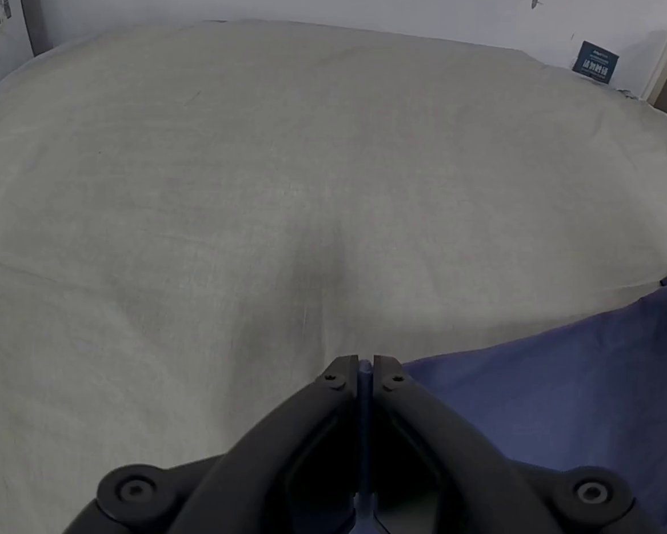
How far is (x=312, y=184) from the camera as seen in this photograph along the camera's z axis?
0.975 feet

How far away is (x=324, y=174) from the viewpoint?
307mm

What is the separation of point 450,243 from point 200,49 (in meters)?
0.585

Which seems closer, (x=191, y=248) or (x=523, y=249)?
(x=191, y=248)

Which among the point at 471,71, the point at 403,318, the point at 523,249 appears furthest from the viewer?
the point at 471,71

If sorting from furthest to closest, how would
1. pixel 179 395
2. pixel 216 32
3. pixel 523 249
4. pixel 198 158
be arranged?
pixel 216 32 > pixel 198 158 > pixel 523 249 > pixel 179 395

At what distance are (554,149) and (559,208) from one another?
0.459ft

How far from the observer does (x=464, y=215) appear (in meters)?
0.289

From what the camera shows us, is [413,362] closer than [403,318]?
Yes

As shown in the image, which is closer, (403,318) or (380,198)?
(403,318)

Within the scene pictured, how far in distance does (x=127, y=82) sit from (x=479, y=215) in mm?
565

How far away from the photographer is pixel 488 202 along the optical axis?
11.94 inches

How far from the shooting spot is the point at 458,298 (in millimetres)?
243

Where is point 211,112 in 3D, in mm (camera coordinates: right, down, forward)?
(-159, -189, 360)

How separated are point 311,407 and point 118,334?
198mm

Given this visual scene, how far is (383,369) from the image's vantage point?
0.337 ft

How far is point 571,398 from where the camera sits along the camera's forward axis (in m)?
0.180

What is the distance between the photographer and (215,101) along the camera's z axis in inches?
14.86

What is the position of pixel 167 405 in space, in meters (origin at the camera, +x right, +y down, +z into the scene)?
(-0.110, 0.094, 0.188)

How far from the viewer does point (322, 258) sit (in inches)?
10.03

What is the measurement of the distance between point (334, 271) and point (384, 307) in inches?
1.87

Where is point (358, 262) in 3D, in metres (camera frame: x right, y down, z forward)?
(0.019, -0.003, 0.255)

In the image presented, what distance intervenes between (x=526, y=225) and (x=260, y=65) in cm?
46.3
